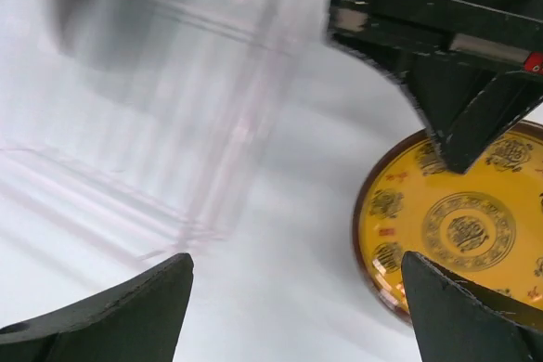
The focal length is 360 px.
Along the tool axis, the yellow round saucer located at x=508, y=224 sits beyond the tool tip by 5.8cm.
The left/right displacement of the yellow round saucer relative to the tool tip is 13.2cm right.
